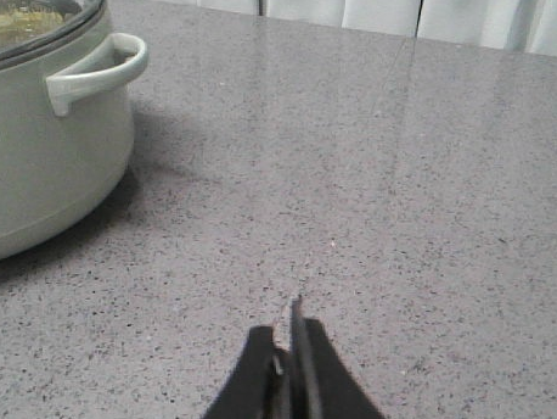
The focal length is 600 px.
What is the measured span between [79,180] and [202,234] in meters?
0.090

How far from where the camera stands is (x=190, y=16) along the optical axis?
76.4 centimetres

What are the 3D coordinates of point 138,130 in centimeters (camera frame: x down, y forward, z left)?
(-7.0, 53.2, 12.5)

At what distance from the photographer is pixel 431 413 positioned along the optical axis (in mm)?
310

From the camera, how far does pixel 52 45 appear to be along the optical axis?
33.5 centimetres

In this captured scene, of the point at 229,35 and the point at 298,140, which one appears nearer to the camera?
the point at 298,140

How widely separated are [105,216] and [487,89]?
1.328ft

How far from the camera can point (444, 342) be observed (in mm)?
347

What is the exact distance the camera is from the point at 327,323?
35.7 centimetres

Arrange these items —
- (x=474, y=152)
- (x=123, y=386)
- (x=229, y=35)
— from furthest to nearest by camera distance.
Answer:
(x=229, y=35)
(x=474, y=152)
(x=123, y=386)

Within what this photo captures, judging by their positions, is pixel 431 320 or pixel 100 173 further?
pixel 100 173

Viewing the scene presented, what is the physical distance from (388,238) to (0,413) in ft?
0.854

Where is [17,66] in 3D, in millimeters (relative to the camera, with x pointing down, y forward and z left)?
(-76, 320, 139)

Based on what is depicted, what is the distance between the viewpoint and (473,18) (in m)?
0.695

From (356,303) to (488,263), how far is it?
100 mm

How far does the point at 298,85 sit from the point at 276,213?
0.712 ft

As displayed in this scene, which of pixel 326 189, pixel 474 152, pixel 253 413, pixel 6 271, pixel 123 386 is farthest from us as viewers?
pixel 474 152

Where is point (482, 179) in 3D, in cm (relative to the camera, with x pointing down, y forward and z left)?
(-2.4, 48.4, -16.4)

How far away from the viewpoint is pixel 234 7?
784 mm

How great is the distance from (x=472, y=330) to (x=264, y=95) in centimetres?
32.7

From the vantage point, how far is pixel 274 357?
0.097m

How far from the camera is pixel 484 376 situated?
1.079 ft
